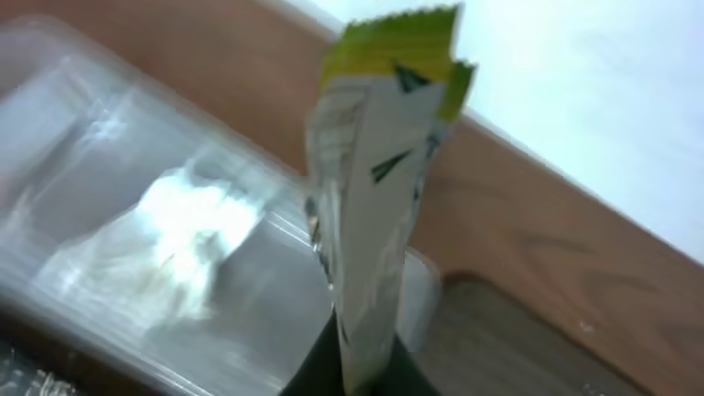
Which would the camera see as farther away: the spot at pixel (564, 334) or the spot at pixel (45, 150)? spot at pixel (564, 334)
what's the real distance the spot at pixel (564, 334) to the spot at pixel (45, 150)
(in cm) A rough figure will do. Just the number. 51
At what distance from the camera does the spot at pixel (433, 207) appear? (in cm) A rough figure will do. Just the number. 37
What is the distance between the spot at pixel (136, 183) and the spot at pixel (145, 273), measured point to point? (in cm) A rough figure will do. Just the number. 8
